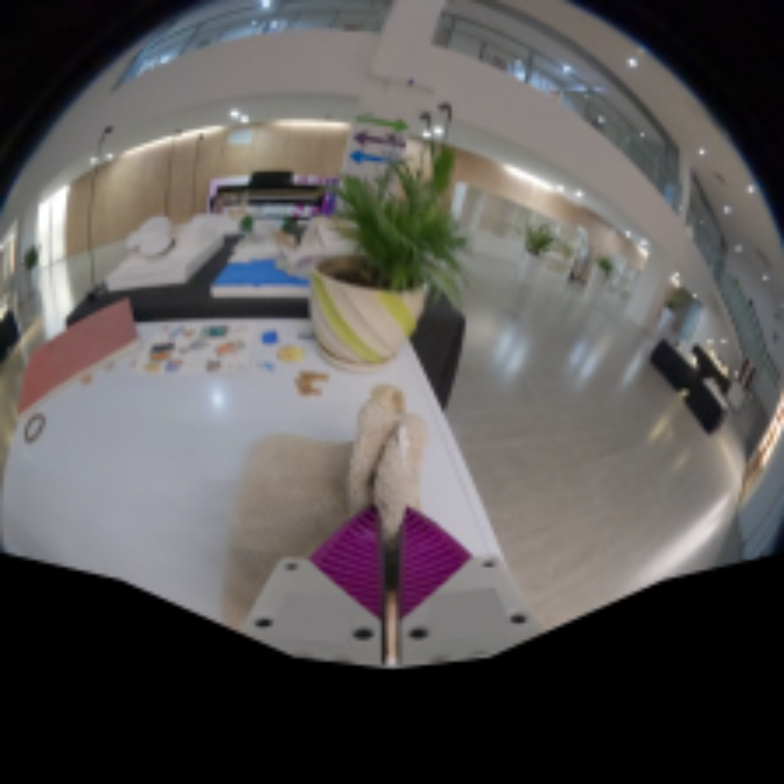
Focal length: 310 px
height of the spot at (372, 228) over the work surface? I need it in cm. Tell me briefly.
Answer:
Its height is 22.2 cm.
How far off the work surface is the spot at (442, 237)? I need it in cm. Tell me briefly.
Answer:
It's 22.9 cm up.
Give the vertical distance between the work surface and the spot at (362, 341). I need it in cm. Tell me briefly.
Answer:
Its height is 7.1 cm.
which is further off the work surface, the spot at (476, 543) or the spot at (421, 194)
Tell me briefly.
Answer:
It's the spot at (421, 194).
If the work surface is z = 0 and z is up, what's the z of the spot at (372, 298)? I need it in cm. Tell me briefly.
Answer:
Its height is 13.9 cm.
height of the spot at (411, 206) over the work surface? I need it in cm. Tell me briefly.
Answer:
It's 25.9 cm up.
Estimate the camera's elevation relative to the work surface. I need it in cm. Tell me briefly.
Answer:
It's 28.8 cm up.
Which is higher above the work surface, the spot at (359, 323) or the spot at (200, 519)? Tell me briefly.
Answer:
It's the spot at (359, 323).
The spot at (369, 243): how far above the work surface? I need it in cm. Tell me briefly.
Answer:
Its height is 20.1 cm.
